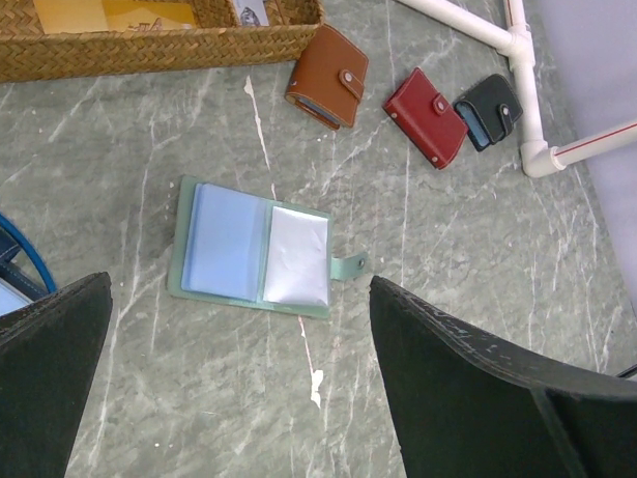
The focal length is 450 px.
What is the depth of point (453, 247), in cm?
53.5
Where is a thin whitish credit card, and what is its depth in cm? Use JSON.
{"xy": [250, 3], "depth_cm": 46.7}
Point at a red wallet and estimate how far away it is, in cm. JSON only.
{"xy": [417, 107], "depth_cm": 52.6}
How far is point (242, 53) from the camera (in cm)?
41.9
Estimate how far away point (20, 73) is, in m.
0.338
